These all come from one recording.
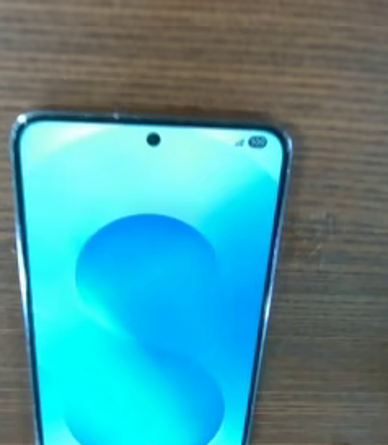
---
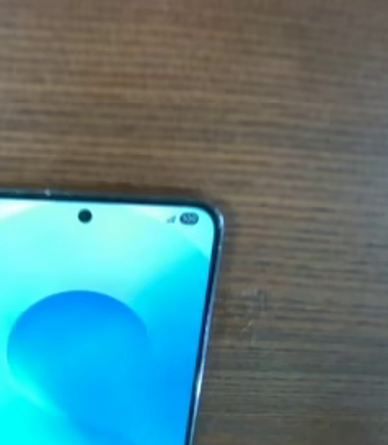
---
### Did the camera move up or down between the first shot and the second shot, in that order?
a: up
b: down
a

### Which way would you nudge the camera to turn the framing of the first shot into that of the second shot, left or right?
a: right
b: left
a

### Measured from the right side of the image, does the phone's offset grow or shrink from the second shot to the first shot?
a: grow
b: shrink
b

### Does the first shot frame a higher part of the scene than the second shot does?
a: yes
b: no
b

